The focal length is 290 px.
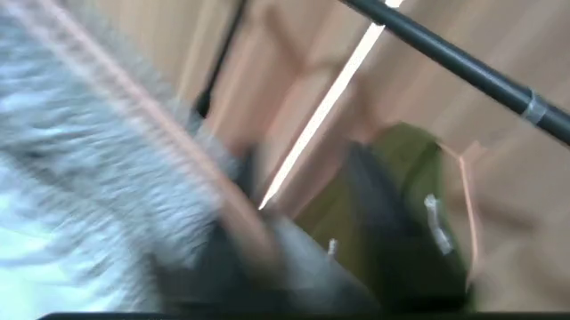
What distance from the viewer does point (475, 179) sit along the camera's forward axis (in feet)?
1.235

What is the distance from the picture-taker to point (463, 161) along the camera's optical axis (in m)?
0.376

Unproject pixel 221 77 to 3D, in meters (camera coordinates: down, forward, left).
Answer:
(-0.172, 0.597, 0.130)

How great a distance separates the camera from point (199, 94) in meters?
0.655

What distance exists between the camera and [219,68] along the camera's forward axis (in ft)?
1.962

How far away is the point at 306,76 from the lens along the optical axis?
47.9cm

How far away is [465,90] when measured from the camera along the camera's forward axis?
1.157ft

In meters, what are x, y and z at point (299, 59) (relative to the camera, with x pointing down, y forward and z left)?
(-0.166, 0.469, -0.026)

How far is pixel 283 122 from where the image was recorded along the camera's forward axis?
543 millimetres

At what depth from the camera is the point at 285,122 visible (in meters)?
0.541

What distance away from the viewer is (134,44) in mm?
694
